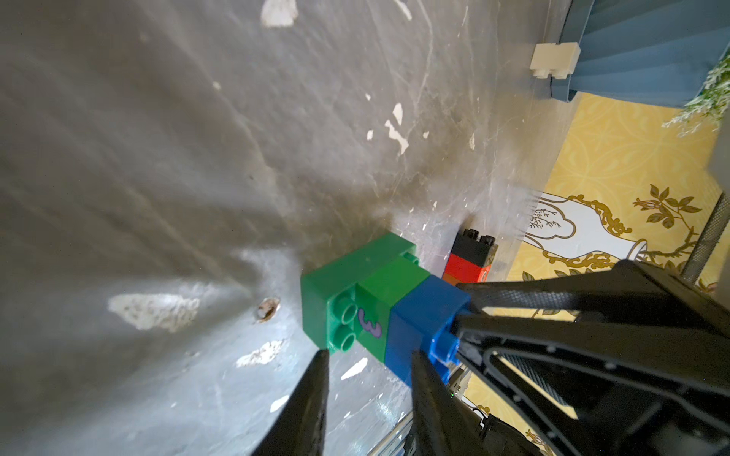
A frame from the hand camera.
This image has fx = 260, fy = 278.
Operator: Kindly provide the distance between the white studded brick at column 556, row 59 and pixel column 380, row 402. Reply in plain English.
Robot: Around 13.2 inches, point to point.
Operator: the depth at the white studded brick at column 556, row 59? Reply in plain English.
Robot: The white studded brick at column 556, row 59 sits about 9.0 inches away.
Operator: What's the camera's distance to pixel column 197, row 139? Reply in plain English.
Robot: Looks like 2.7 inches.
Operator: what is distance of pixel column 288, row 70 to the camera
Reply in plain English.
Robot: 3.1 inches, roughly.
Operator: Distance from pixel column 162, row 352 to pixel column 179, row 332? Reply in plain English.
Robot: Estimated: 0.3 inches.
Operator: I'm checking: pixel column 193, row 110 further than 5 inches from the camera? Reply YES or NO.
Robot: NO.
